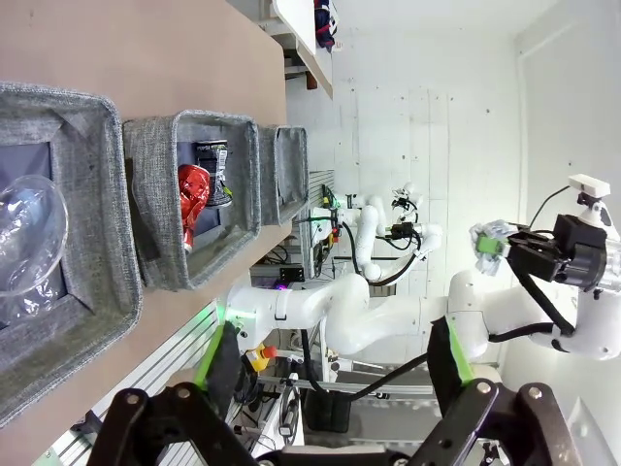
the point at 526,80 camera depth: 259.6 centimetres
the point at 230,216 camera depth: 65.2 centimetres
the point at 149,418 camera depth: 8.5 centimetres
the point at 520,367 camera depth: 297.3 centimetres
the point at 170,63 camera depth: 46.2 centimetres
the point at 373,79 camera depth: 304.9 centimetres
